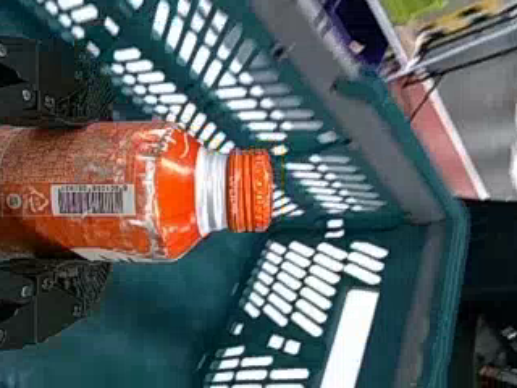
(1) How far is the teal basket at (451, 267) away from the orange bottle at (55, 152)? Report lengths in inches. Reply in plain English.
Solution: The distance of the teal basket from the orange bottle is about 11.5 inches.
(2) How wide is the barcode where the fingers would close on it? Report lengths in inches. Reply in plain English.
Solution: The width across the barcode works out to 0.5 inches.
(3) From where this photo was taken, how far away is the orange bottle? Report lengths in inches. Reply in plain English.
Solution: The orange bottle is at a depth of 6.0 inches.
